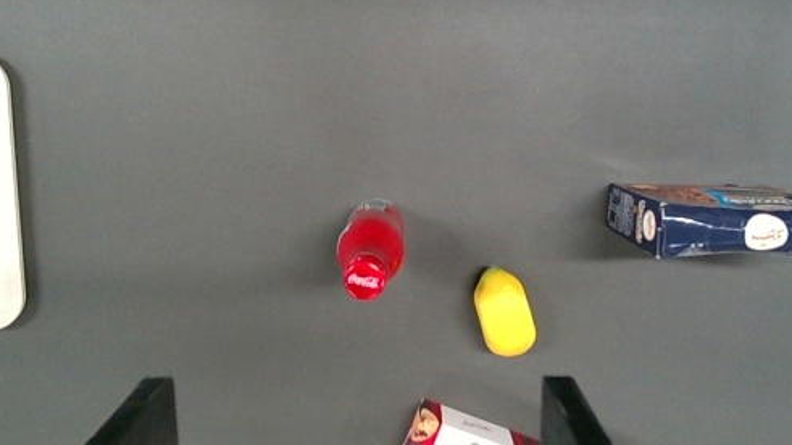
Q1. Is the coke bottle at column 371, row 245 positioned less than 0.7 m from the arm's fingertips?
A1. yes

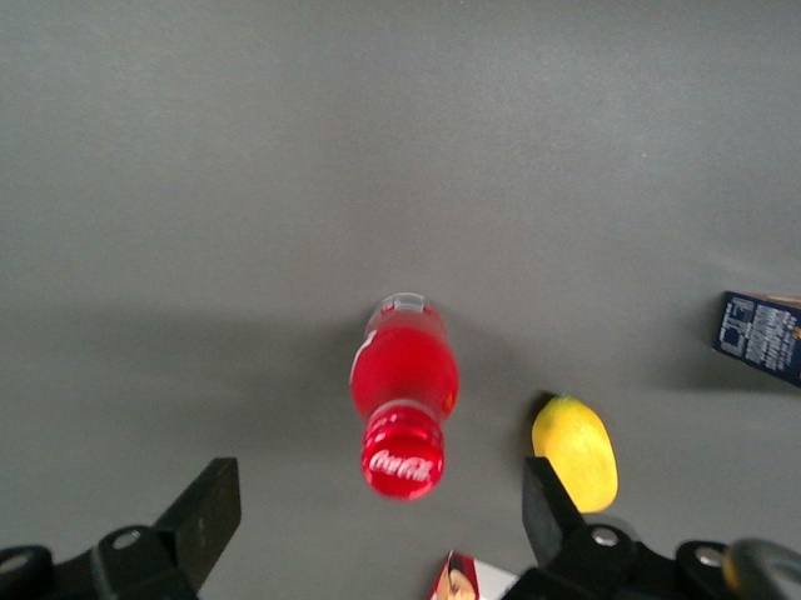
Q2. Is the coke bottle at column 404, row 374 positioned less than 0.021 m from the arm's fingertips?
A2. no

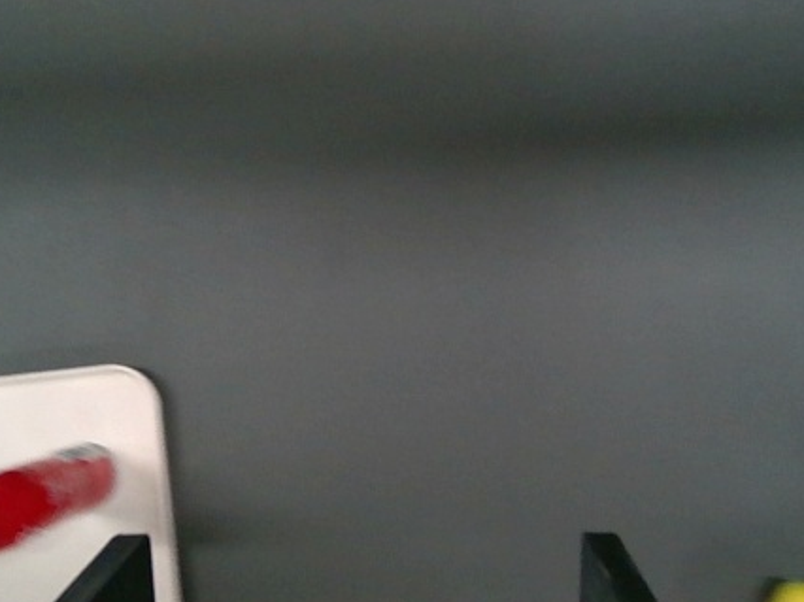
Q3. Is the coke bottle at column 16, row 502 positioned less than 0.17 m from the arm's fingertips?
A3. no

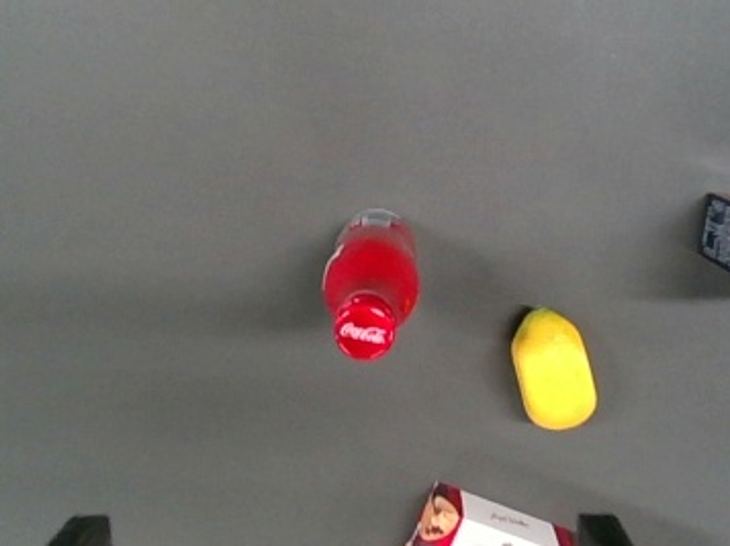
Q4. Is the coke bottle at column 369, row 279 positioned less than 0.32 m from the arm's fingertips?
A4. yes

